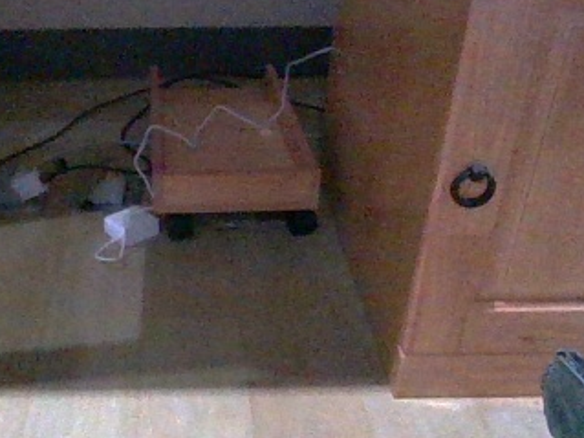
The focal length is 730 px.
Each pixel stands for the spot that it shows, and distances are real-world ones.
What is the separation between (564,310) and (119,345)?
516 mm

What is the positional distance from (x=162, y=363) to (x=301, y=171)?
381mm

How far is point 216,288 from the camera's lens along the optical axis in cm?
102.9

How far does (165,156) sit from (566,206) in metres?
0.65

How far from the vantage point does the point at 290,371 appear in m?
0.90

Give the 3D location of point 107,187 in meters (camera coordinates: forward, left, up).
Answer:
(1.229, 0.320, 0.054)

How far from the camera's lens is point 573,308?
2.694 feet

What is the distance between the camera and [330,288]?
104.1cm

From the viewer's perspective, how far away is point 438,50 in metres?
0.72

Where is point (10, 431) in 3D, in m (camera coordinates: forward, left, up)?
(0.772, 0.312, -0.236)

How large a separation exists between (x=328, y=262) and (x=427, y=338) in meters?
0.29

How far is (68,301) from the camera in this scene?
97.7 centimetres

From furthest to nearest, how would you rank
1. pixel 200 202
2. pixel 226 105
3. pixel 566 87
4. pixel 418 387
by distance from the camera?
pixel 226 105
pixel 200 202
pixel 418 387
pixel 566 87

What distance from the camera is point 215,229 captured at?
115.3 centimetres

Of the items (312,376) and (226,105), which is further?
(226,105)

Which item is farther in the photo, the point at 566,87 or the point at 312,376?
the point at 312,376

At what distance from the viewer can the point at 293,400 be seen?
2.817 ft

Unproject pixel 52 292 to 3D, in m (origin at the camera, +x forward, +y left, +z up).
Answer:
(0.993, 0.338, -0.104)

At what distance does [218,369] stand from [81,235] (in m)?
0.36

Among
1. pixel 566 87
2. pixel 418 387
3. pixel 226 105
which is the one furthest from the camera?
pixel 226 105

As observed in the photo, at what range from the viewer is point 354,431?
2.707ft

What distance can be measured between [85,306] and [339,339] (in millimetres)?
344

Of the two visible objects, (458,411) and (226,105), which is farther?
(226,105)
